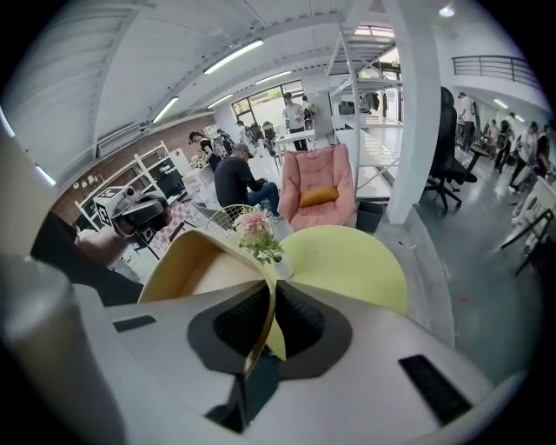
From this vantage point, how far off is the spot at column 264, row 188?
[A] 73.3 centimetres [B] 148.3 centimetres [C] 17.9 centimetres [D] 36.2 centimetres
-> [B] 148.3 centimetres
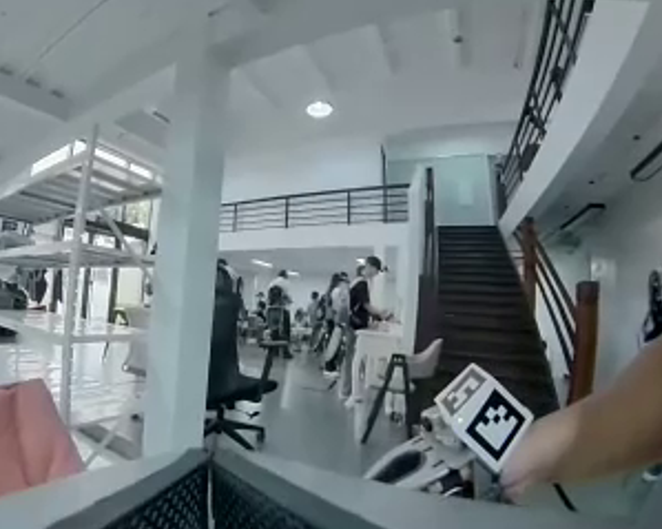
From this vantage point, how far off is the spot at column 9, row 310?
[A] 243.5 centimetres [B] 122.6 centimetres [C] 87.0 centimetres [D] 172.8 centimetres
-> [D] 172.8 centimetres
